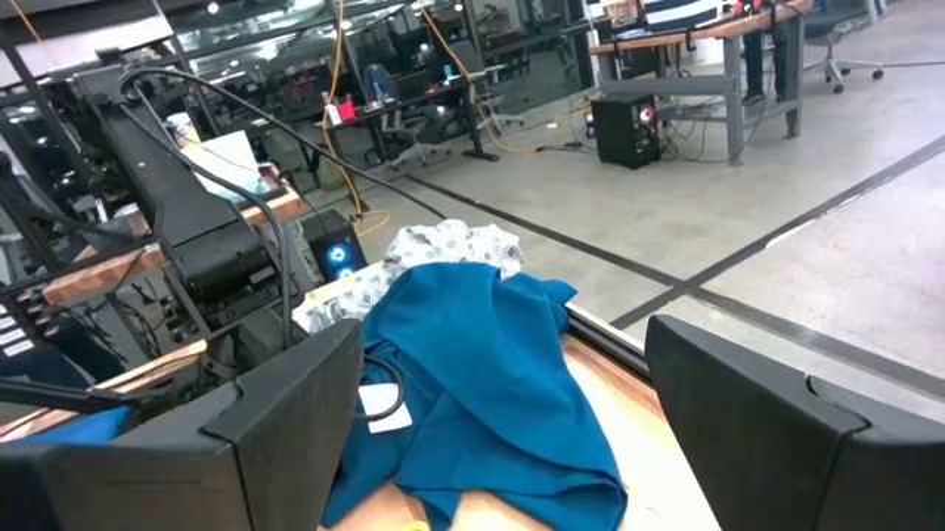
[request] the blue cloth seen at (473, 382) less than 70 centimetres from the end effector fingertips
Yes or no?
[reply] yes
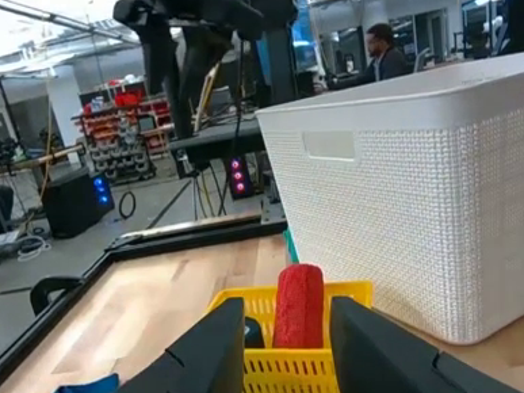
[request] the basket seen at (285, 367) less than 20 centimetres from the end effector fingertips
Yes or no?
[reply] no
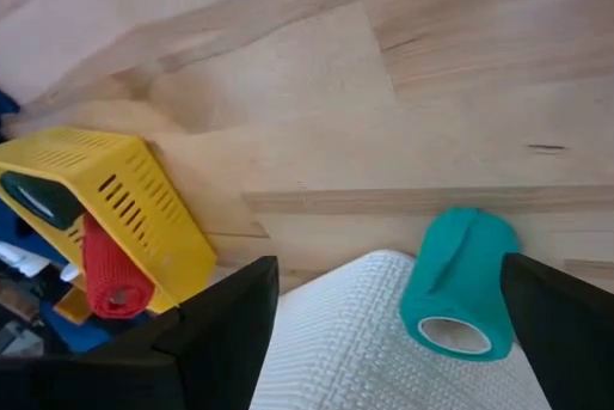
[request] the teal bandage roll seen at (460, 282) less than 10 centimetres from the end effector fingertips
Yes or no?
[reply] yes
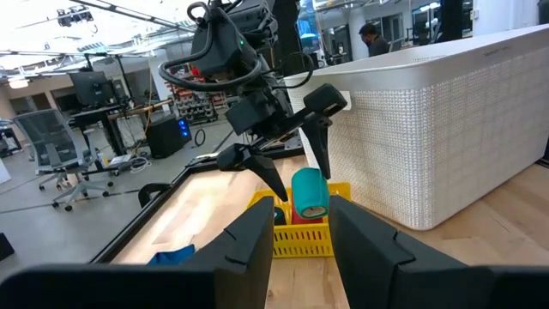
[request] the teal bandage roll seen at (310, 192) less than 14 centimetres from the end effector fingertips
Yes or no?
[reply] no
